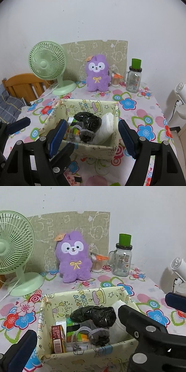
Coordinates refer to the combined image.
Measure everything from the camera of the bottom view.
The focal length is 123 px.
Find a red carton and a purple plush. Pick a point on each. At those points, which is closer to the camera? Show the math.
Red carton: pixel (58, 338), depth ~ 22.3 cm
Purple plush: pixel (73, 258), depth ~ 46.0 cm
Compare the depths: 22.3 < 46.0
Answer: red carton
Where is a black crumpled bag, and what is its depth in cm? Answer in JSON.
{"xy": [95, 314], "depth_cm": 23.2}
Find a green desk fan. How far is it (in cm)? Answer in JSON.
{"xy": [4, 248], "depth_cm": 27.6}
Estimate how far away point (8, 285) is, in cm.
48.9
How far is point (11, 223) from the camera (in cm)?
25.3
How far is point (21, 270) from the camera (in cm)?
43.7
